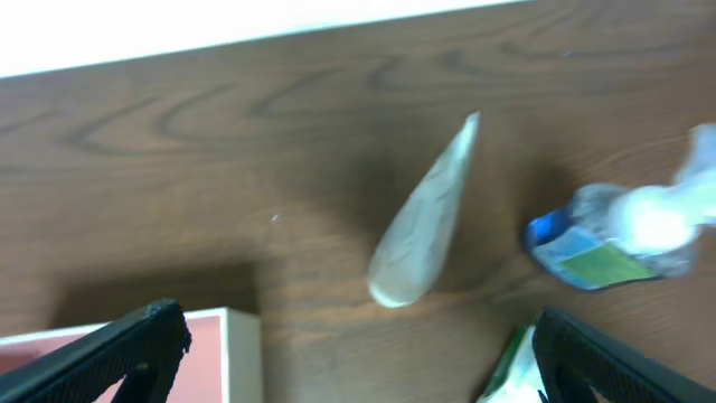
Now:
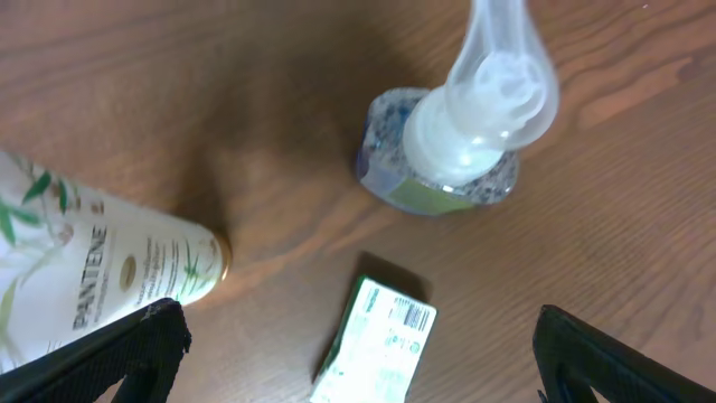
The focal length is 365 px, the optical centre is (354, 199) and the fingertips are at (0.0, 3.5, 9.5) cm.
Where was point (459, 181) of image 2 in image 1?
[655, 251]
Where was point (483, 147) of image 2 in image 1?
[690, 224]
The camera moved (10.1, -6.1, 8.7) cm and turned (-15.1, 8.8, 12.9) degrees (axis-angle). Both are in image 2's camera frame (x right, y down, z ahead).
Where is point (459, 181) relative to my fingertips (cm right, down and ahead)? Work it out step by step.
Match in image 1: (655, 251)
Lens distortion: small
With the camera's turn undone = (655, 251) rotated by (15.1, -8.8, -12.9) degrees = (569, 97)
Shift in x = 569 - 459 = 110 px
Pixels from centre = 569 - 354 = 215 px
Depth = (focal length · move right - pixels from centre · move ahead) / shift = (365 · 10.1 - 215 · 8.7) / 110 = (3686.5 - 1870.5) / 110 = 1816 / 110 = 16.5 cm
Right of the camera = (x - centre x) · depth / focal length = (459 - 354) · 16.5 / 365 = 4.7 cm
Down from the camera = (y - centre y) · depth / focal length = (181 - 199) · 16.5 / 365 = -0.8 cm
From the fingertips = (right, down, depth) - fingertips = (4.7, -0.8, 16.5) - (0.0, 3.5, 9.5) = (4.7, -4.3, 7.0) cm
Between the fingers? no
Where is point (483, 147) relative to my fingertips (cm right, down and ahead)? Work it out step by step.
Match in image 1: (690, 224)
Lens distortion: small
With the camera's turn undone = (690, 224) rotated by (15.1, -8.8, -12.9) degrees = (597, 65)
Shift in x = 597 - 483 = 114 px
Pixels from centre = 597 - 354 = 243 px
Depth = (focal length · move right - pixels from centre · move ahead) / shift = (365 · 10.1 - 243 · 8.7) / 114 = (3686.5 - 2114.1) / 114 = 1572.4 / 114 = 13.8 cm
Right of the camera = (x - centre x) · depth / focal length = (483 - 354) · 13.8 / 365 = 4.9 cm
Down from the camera = (y - centre y) · depth / focal length = (147 - 199) · 13.8 / 365 = -2.0 cm
From the fingertips = (right, down, depth) - fingertips = (4.9, -2.0, 13.8) - (0.0, 3.5, 9.5) = (4.9, -5.5, 4.3) cm
Between the fingers? no
